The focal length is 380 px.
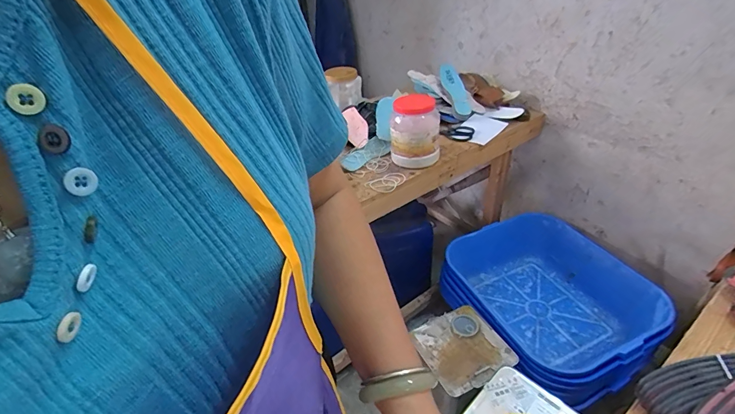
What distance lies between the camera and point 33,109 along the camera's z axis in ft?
0.430

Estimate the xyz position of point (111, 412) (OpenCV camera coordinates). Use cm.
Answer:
(-9.7, 7.7, 14.5)

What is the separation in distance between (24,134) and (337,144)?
0.713ft

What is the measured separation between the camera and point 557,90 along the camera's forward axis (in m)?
1.351

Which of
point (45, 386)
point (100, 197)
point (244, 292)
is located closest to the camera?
point (45, 386)

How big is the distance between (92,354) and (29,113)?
0.089m

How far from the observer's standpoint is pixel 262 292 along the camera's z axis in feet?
0.618

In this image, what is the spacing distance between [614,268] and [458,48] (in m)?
1.065

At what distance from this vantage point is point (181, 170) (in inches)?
6.34

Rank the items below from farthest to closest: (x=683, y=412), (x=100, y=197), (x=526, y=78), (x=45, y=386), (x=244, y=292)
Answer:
(x=526, y=78) → (x=683, y=412) → (x=244, y=292) → (x=100, y=197) → (x=45, y=386)

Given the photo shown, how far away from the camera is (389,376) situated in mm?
330

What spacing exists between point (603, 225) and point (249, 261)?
148.0cm

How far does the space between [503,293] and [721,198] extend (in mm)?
679

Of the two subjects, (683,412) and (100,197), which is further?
(683,412)

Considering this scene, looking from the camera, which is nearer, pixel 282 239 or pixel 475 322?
pixel 282 239

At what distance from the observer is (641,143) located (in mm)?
1151

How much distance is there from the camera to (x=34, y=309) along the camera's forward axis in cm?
12.7

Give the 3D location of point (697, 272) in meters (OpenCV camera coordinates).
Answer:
(0.989, 0.196, 1.150)

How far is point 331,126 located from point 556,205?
1395 millimetres

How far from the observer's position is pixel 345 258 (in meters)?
0.353

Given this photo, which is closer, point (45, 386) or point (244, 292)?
point (45, 386)

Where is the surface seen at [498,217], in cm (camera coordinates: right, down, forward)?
(52.1, 4.3, 153.0)

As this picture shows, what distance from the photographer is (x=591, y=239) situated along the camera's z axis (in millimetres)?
1413
